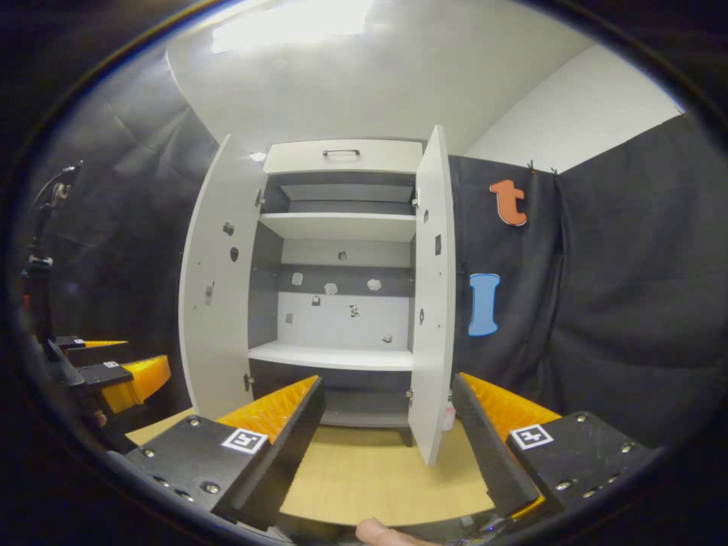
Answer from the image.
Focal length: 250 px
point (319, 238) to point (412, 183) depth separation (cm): 16.4
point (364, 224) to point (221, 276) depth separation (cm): 17.7
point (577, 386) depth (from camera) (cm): 56.1
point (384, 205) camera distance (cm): 82.5
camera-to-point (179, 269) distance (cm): 67.4
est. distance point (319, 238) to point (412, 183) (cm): 37.3
